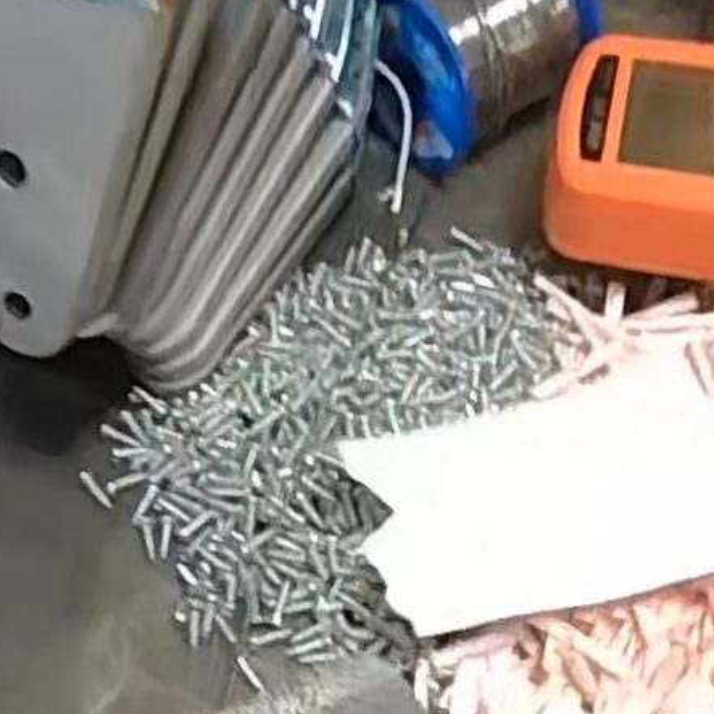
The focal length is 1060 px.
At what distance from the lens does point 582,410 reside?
31.1cm

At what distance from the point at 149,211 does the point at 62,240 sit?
0.108ft

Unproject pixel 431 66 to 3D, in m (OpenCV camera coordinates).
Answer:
(0.023, -0.094, 0.360)

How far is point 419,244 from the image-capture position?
374mm

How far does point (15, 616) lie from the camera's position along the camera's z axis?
29.7 cm

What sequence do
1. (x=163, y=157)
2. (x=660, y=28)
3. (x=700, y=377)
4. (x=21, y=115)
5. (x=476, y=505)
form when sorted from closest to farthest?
(x=21, y=115) < (x=163, y=157) < (x=476, y=505) < (x=700, y=377) < (x=660, y=28)

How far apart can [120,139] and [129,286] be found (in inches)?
2.46

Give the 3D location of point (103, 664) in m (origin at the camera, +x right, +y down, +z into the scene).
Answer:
(-0.072, 0.088, 0.292)

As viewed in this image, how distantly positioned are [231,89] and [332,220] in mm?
112

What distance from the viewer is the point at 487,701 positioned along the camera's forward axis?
28.2 cm

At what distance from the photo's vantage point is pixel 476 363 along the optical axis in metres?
0.33

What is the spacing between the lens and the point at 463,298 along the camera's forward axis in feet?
1.14

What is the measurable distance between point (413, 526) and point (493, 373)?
69mm

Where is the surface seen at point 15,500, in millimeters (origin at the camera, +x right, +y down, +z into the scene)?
(-105, 44, 315)

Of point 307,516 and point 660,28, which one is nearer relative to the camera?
point 307,516

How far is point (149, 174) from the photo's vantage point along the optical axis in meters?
0.25

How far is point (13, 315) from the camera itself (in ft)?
0.83

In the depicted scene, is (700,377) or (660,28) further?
(660,28)

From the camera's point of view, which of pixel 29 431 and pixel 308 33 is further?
pixel 29 431

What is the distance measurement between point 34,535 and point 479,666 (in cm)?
13.5

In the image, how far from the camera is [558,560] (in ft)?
0.91

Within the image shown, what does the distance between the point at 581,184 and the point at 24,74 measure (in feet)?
0.54

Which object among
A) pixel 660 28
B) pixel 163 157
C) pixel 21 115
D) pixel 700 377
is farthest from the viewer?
pixel 660 28
